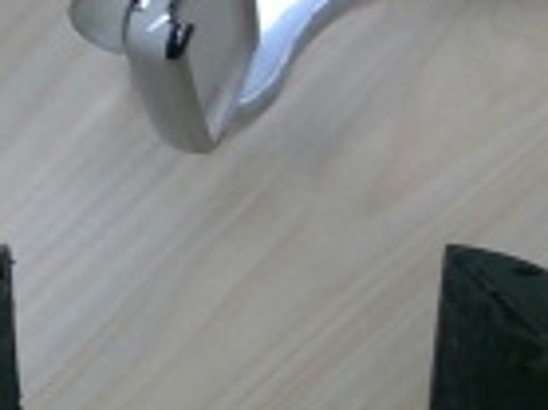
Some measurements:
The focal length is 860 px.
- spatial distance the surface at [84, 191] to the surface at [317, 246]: 0.08 m
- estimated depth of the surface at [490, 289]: 0.09 m
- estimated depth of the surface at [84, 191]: 0.29 m
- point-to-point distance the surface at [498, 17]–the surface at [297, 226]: 0.10 m
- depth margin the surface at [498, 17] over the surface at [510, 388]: 0.22 m
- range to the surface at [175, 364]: 0.29 m
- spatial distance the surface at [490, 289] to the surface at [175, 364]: 0.20 m
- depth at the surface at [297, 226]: 0.29 m
